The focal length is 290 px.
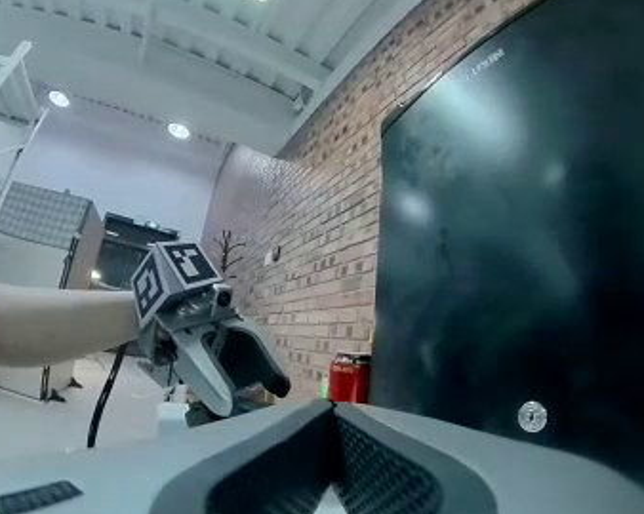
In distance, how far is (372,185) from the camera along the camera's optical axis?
1108mm

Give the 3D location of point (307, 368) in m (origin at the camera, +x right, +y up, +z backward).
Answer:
(-0.065, -0.480, -1.193)

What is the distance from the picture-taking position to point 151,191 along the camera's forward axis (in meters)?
5.068

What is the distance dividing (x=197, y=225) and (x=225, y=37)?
4.228 m

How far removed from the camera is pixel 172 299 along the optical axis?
26.7cm

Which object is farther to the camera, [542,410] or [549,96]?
[549,96]

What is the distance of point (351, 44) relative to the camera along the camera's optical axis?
1.820 meters

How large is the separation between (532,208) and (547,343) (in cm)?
10.6

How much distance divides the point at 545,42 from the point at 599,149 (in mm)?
138

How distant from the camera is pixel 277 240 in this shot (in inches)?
74.52

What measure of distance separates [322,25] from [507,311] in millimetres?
2243

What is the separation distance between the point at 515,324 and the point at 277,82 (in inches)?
102.58

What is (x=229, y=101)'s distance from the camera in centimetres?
211.4

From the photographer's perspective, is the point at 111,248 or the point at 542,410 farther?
the point at 111,248

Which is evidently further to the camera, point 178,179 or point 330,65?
point 178,179

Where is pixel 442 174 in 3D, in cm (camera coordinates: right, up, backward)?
(13.3, 9.2, -29.5)

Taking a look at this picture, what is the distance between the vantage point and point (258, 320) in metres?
1.850

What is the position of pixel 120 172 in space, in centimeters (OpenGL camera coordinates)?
(-381.2, 159.9, -479.9)

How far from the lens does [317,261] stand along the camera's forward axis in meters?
1.348

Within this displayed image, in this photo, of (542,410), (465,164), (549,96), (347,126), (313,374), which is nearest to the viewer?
(542,410)

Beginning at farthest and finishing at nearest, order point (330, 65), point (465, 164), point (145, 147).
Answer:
1. point (145, 147)
2. point (330, 65)
3. point (465, 164)

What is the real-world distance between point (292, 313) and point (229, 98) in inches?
71.12

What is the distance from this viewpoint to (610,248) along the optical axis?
137 mm
